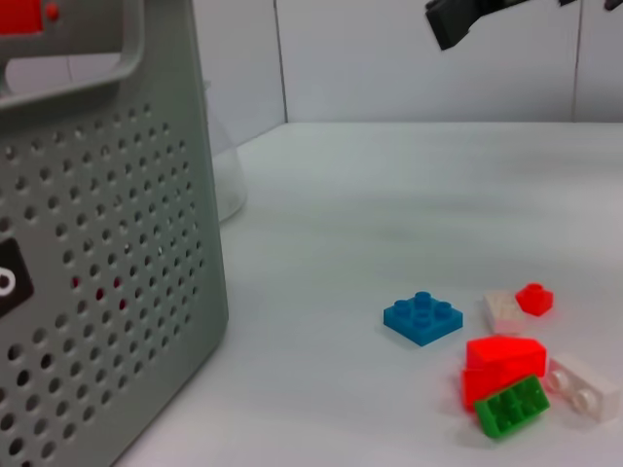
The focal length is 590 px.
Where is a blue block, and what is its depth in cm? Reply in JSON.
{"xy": [422, 318], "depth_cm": 32.2}
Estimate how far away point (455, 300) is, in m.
0.363
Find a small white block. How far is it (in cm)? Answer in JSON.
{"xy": [594, 394], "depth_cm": 25.6}
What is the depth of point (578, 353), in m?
0.303
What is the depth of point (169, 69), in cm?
25.7
